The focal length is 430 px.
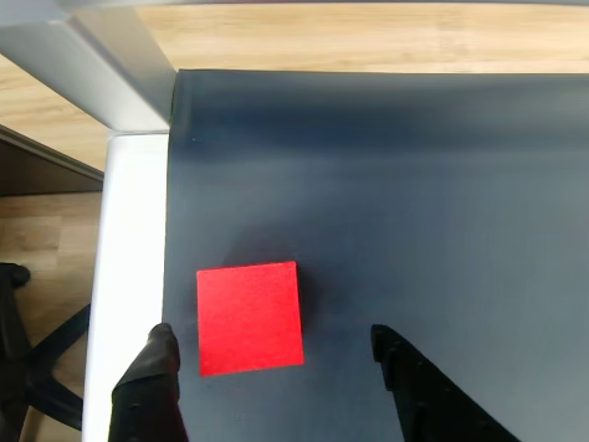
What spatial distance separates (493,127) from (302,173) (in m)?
0.090

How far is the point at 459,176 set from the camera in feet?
0.624

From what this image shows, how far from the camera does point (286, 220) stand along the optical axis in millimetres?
189

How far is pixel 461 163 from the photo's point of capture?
0.627 feet

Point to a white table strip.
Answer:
(131, 237)

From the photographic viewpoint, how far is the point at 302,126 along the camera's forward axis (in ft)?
0.642

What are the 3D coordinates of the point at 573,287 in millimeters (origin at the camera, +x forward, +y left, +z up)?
(181, -121, -29)

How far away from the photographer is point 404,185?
0.190m

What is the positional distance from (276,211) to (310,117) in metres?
0.046

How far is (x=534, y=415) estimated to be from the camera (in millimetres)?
172

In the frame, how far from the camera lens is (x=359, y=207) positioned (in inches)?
7.46

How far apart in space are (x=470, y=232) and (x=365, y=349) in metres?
0.068

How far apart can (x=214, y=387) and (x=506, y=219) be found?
143 millimetres

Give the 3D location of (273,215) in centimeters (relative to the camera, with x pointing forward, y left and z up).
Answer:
(19.0, 0.9, 0.2)

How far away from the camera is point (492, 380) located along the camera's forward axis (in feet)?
0.576

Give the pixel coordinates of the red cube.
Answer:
(251, 318)
